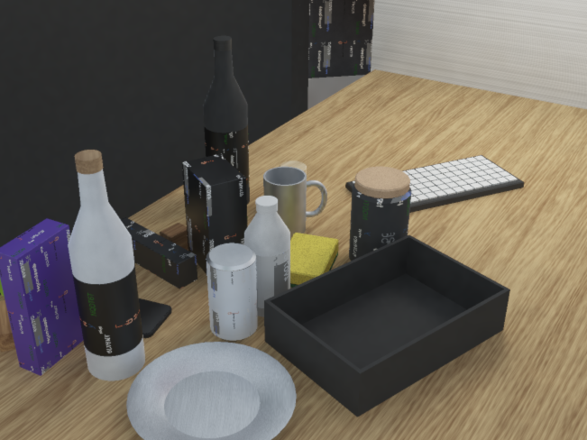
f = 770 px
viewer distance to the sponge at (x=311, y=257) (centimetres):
118.7
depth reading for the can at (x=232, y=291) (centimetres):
100.7
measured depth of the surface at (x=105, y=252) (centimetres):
89.0
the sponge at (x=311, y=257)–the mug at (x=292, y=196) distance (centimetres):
12.0
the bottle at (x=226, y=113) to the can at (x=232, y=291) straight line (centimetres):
38.8
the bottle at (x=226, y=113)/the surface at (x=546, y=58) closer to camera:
bottle at (x=226, y=113)
